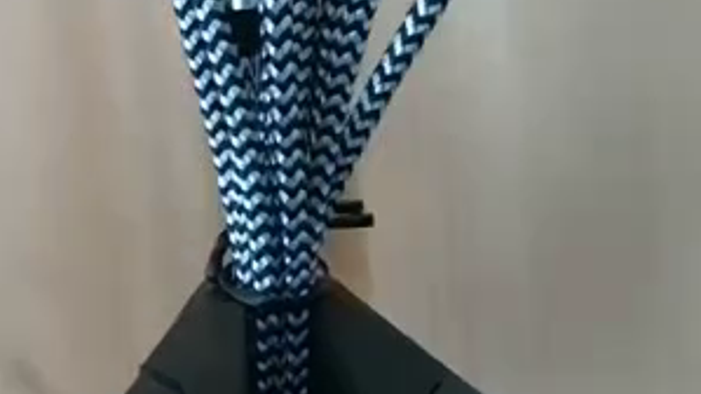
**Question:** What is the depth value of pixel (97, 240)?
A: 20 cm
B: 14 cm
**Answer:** B

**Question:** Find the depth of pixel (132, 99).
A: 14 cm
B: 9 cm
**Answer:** A

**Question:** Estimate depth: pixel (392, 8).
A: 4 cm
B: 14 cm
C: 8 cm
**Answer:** B

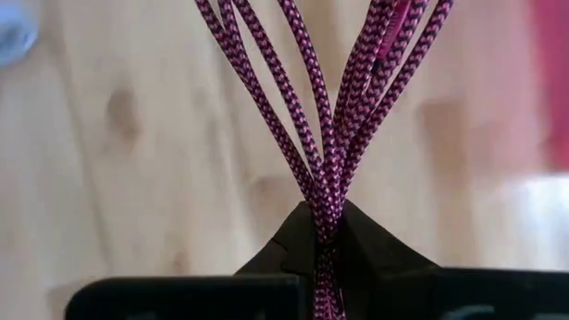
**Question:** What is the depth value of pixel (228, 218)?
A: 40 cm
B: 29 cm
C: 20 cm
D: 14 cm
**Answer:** C

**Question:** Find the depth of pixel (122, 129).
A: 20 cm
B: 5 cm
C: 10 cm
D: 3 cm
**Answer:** A

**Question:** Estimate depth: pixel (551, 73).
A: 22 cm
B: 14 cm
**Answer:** A

